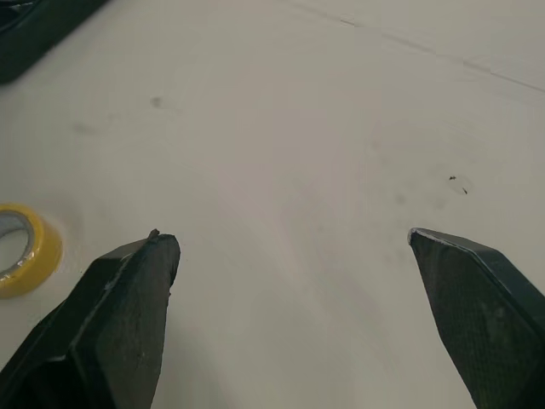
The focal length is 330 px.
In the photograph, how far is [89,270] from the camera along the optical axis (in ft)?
0.23

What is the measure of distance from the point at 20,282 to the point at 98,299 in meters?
0.15

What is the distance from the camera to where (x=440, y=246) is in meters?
0.09

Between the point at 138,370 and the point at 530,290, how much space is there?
0.253 feet

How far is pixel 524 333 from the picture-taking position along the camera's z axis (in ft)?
0.19

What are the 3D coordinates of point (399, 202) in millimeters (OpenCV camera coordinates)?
(80, -3, 210)

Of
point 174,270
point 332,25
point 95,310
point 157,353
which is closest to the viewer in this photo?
point 95,310

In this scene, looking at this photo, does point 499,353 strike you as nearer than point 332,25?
Yes

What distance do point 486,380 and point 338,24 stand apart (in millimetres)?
291

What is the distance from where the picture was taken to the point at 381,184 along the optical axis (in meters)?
0.21

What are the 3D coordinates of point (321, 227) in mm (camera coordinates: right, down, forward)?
(28, 12, 196)

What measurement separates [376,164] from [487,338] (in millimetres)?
167

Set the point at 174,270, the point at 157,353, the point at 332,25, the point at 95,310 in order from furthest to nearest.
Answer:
the point at 332,25 > the point at 174,270 > the point at 157,353 > the point at 95,310

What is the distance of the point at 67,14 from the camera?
25.2cm

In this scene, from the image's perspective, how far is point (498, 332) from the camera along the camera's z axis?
0.207 ft

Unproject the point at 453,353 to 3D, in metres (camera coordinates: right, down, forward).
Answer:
(0.043, 0.035, 0.078)

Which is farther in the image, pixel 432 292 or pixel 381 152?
pixel 381 152

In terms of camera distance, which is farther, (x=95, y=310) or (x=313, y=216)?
(x=313, y=216)

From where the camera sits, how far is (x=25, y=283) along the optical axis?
0.17m

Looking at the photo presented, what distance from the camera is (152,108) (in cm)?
23.0

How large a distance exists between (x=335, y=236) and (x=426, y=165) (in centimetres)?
8.7

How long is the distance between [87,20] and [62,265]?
20.3 cm

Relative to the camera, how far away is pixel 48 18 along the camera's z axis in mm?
242
